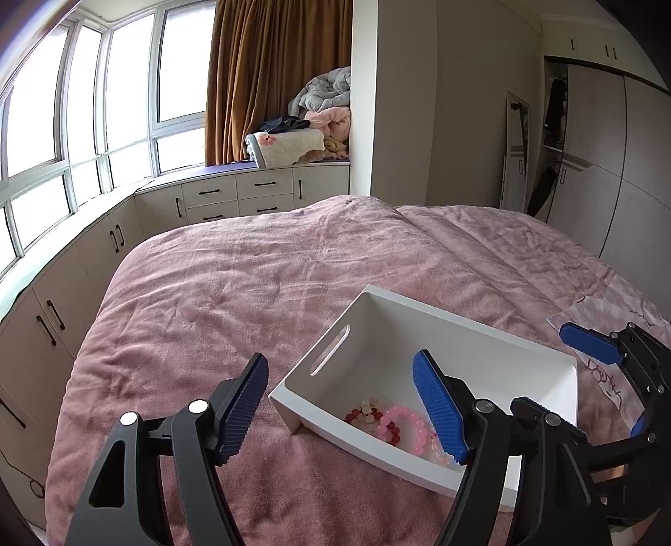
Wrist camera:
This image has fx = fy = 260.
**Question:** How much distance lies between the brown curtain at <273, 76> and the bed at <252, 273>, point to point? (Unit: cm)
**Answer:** 184.7 cm.

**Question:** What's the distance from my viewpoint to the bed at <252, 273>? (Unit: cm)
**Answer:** 49.8 cm.

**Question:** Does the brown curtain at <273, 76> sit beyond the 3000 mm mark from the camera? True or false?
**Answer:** False.

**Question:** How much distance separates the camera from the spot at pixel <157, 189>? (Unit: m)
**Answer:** 1.220 m.

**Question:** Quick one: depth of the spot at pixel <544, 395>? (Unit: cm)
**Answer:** 23.2 cm.

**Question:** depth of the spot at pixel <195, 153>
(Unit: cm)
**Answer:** 167.4 cm.

